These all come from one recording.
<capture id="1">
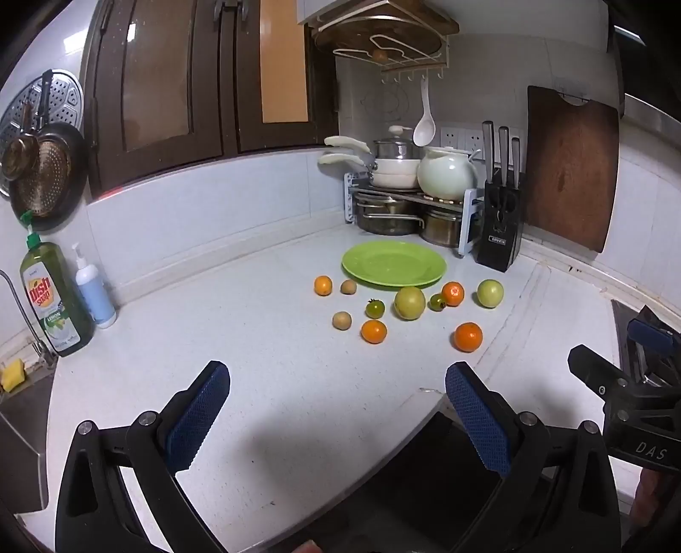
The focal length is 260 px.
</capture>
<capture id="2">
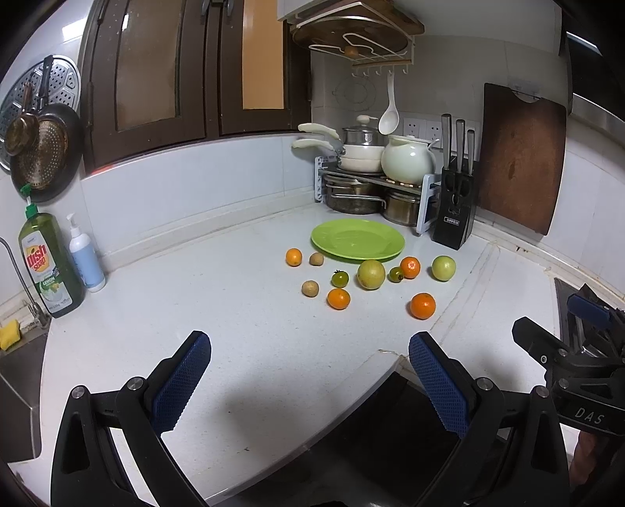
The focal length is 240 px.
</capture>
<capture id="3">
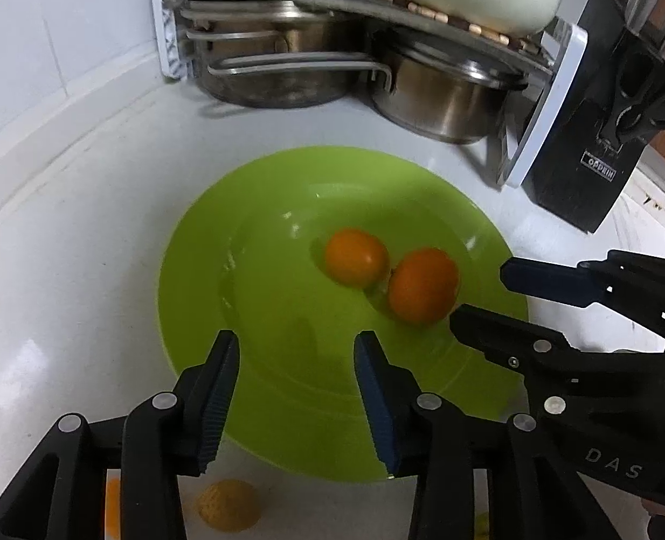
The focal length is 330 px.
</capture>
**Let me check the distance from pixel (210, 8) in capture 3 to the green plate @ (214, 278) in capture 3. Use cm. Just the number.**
23.6

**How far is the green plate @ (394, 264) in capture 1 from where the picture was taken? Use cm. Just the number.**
55.7

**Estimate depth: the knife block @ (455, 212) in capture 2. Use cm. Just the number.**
51.2

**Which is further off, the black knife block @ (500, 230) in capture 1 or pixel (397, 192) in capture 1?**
pixel (397, 192) in capture 1

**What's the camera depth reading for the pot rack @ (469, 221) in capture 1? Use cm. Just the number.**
53.1

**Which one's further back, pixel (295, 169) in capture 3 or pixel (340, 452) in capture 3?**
pixel (295, 169) in capture 3

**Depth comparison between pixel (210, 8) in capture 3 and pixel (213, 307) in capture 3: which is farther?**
pixel (210, 8) in capture 3

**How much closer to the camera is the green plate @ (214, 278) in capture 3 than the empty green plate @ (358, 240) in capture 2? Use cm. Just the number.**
39.2

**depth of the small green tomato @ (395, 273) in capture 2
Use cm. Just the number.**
41.5

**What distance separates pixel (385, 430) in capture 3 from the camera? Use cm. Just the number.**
7.8

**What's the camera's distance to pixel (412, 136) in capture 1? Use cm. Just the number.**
63.7

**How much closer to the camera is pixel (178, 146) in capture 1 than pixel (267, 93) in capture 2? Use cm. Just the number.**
15.4

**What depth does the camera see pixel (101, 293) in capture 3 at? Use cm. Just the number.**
16.9

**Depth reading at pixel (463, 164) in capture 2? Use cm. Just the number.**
43.9

